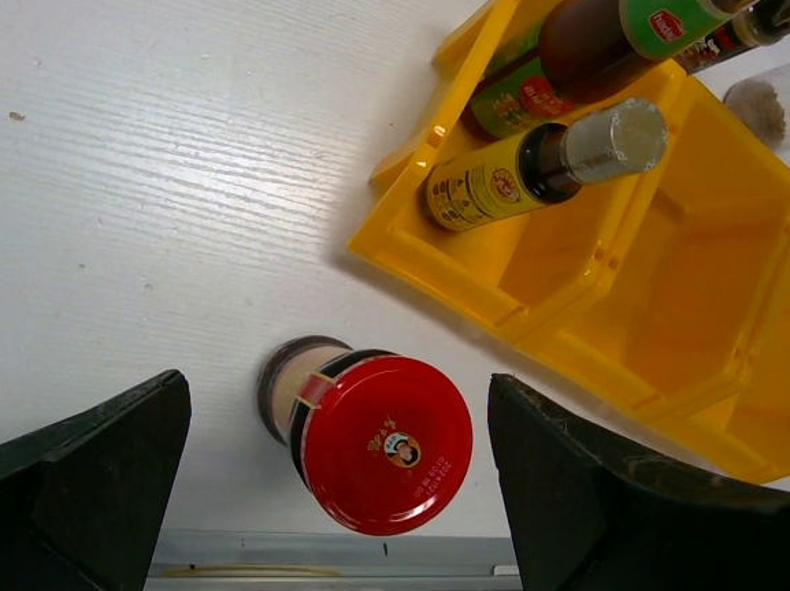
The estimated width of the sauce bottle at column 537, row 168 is 3 centimetres.
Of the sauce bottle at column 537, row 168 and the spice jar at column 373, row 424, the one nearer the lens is the spice jar.
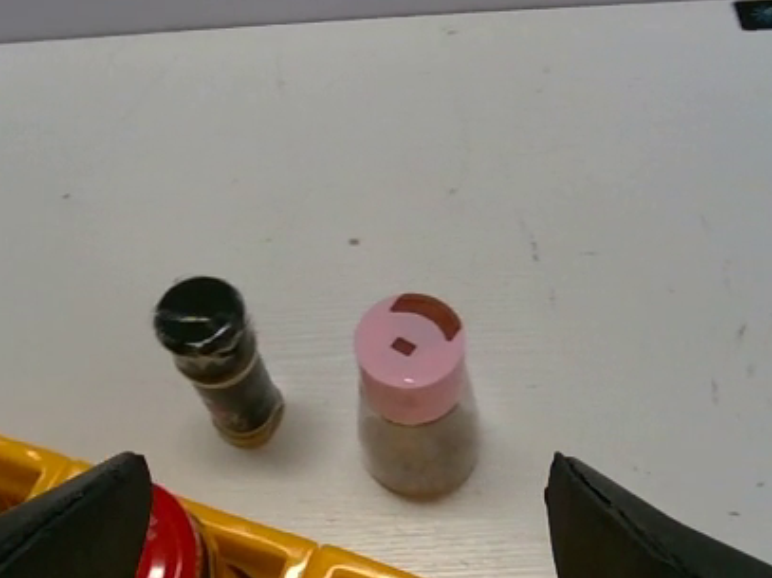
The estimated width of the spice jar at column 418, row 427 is 5 centimetres.
